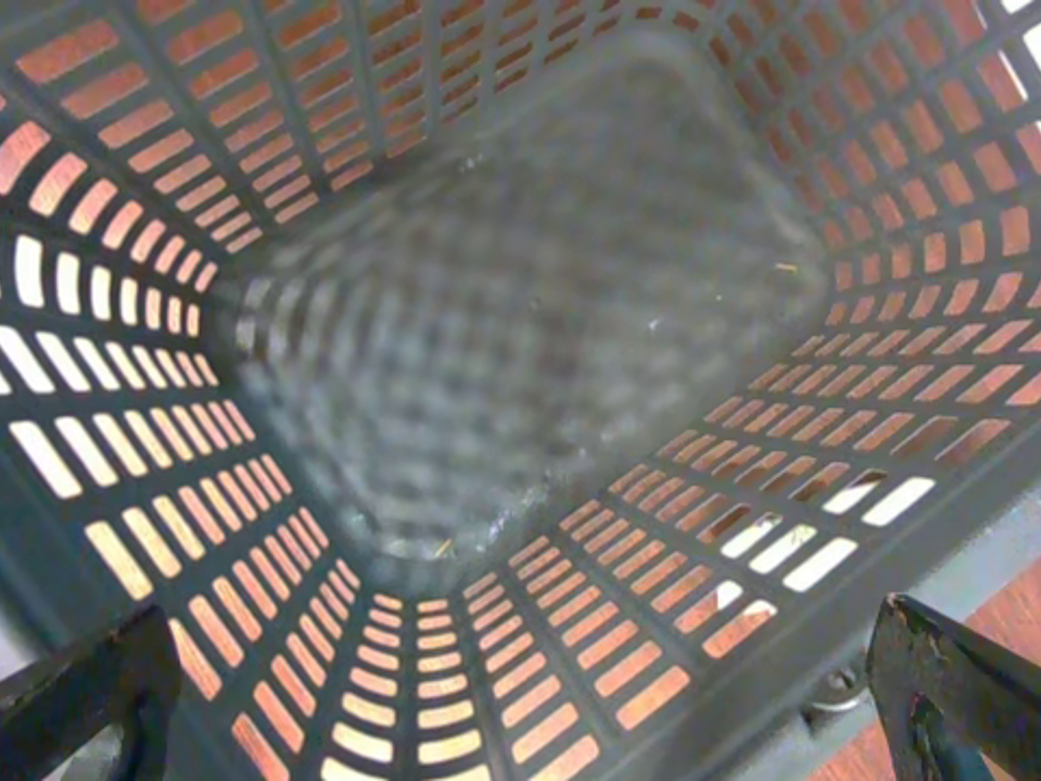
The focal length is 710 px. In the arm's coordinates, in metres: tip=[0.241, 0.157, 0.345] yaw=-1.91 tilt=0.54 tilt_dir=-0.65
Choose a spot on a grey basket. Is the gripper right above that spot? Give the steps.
Grey basket: pixel (549, 372)
Going straight down, the gripper lands at: (428, 476)
Gap right in the picture ≈ 0.074 m
Gap up in the picture ≈ 0.065 m
Picture right, in the arm's axes = (cos(yaw), sin(yaw)) = (cos(-1.91), sin(-1.91)) = (-0.333, -0.943)
Picture up, in the arm's axes = (-sin(yaw), cos(yaw)) = (0.943, -0.333)
Move = gap right × picture right + gap up × picture up = 0.074 × (-0.333, -0.943) + 0.065 × (0.943, -0.333) = (0.037, -0.091) m
Target = tip + move = (0.241, 0.157) + (0.037, -0.091) = (0.278, 0.066) m
Distance to move = √(0.037² + (-0.091)²) = 0.098 m
Lined up (within 0.02 m)? 0.098 ≥ 0.02, so no
